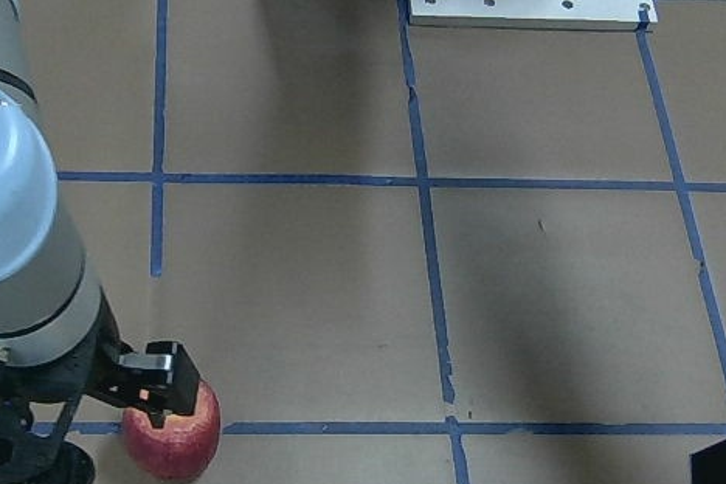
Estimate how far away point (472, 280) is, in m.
0.935
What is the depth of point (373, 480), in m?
0.839
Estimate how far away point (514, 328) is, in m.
0.911
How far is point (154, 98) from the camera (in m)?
1.012
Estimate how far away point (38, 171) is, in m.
0.438
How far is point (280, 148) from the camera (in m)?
0.994
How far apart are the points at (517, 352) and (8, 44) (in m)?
0.555
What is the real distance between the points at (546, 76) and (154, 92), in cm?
38.0
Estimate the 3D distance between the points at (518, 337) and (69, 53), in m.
0.494
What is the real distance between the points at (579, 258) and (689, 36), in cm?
30.6
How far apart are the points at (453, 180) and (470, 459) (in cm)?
26.8
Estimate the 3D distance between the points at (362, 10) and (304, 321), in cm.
36.0
